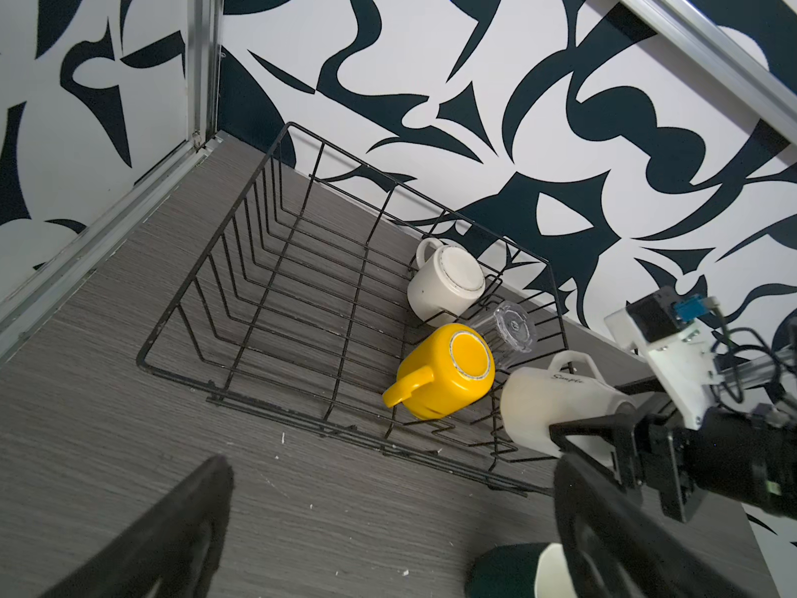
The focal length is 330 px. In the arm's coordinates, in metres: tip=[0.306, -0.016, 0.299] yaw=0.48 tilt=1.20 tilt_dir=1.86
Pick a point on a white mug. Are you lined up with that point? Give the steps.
White mug: pixel (448, 283)
Where the gripper would land if lowered vertically: (249, 544)
Gap right in the picture ≈ 0.167 m
Gap up in the picture ≈ 0.252 m
Picture right, in the arm's axes = (cos(yaw), sin(yaw)) = (cos(0.48), sin(0.48)) = (0.887, 0.462)
Picture up, in the arm's axes = (-sin(yaw), cos(yaw)) = (-0.462, 0.887)
Move = gap right × picture right + gap up × picture up = 0.167 × (0.887, 0.462) + 0.252 × (-0.462, 0.887) = (0.032, 0.301) m
New position = tip + move = (0.306, -0.016) + (0.032, 0.301) = (0.338, 0.285) m
Distance to move = √(0.032² + 0.301²) = 0.303 m
Lined up (within 0.02 m)? 0.303 ≥ 0.02, so no
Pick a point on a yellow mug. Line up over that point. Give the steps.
Yellow mug: pixel (445, 374)
Where the gripper would land if lowered vertically: (249, 544)
Gap right in the picture ≈ 0.138 m
Gap up in the picture ≈ 0.123 m
Picture right, in the arm's axes = (cos(yaw), sin(yaw)) = (cos(0.48), sin(0.48)) = (0.887, 0.462)
Picture up, in the arm's axes = (-sin(yaw), cos(yaw)) = (-0.462, 0.887)
Move = gap right × picture right + gap up × picture up = 0.138 × (0.887, 0.462) + 0.123 × (-0.462, 0.887) = (0.066, 0.173) m
New position = tip + move = (0.306, -0.016) + (0.066, 0.173) = (0.372, 0.157) m
Distance to move = √(0.066² + 0.173²) = 0.185 m
Lined up before the move (within 0.02 m)? 0.185 ≥ 0.02, so no
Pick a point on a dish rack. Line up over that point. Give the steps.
Dish rack: pixel (289, 329)
Where the gripper would land if lowered vertically: (249, 544)
Gap right in the picture ≈ -0.003 m
Gap up in the picture ≈ 0.199 m
Picture right, in the arm's axes = (cos(yaw), sin(yaw)) = (cos(0.48), sin(0.48)) = (0.887, 0.462)
Picture up, in the arm's axes = (-sin(yaw), cos(yaw)) = (-0.462, 0.887)
Move = gap right × picture right + gap up × picture up = -0.003 × (0.887, 0.462) + 0.199 × (-0.462, 0.887) = (-0.095, 0.175) m
New position = tip + move = (0.306, -0.016) + (-0.095, 0.175) = (0.211, 0.159) m
Distance to move = √((-0.095)² + 0.175²) = 0.199 m
Lined up before the move (within 0.02 m)? 0.199 ≥ 0.02, so no
